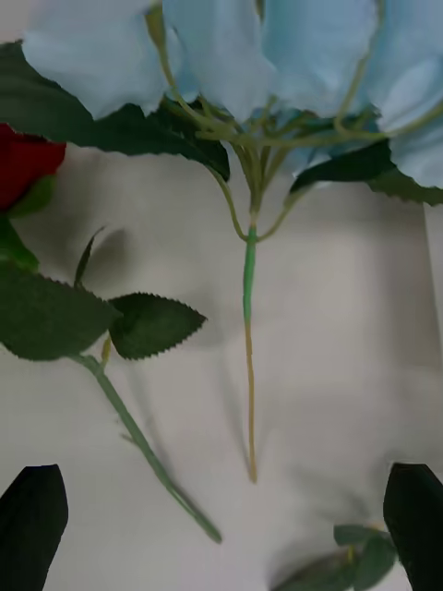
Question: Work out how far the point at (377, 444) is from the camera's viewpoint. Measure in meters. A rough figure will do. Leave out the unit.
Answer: 0.23

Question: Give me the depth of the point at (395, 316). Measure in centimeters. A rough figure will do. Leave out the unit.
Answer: 21

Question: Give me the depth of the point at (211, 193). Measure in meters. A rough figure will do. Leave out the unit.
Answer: 0.18

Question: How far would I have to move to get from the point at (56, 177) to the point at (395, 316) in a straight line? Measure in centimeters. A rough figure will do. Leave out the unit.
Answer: 20

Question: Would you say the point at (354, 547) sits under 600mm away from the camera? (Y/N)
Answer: Y

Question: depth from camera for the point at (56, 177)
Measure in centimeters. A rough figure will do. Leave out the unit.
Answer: 18

